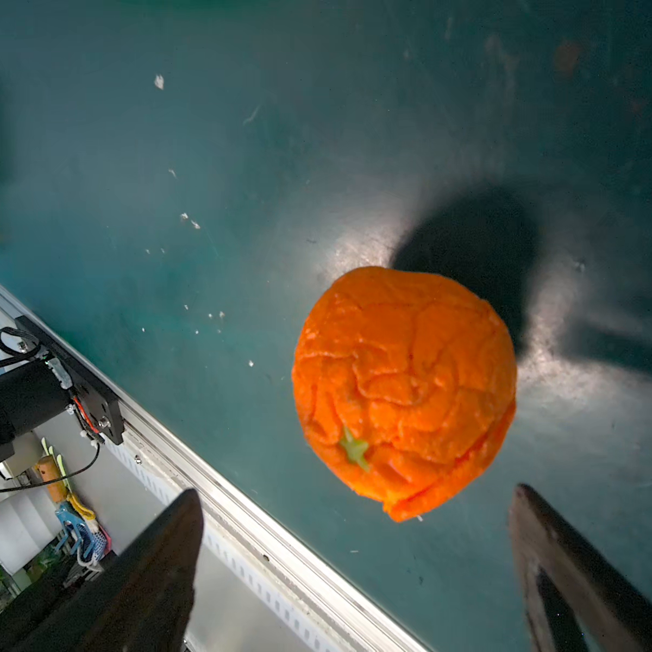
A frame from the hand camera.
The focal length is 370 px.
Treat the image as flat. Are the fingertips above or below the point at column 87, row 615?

above

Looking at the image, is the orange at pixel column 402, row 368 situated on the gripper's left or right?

right

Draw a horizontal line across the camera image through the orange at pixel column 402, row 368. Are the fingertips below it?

yes

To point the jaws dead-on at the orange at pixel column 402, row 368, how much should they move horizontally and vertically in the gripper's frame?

right 0.5 inches / up 1.5 inches

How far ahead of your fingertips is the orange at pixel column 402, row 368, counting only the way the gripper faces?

around 0.3 inches

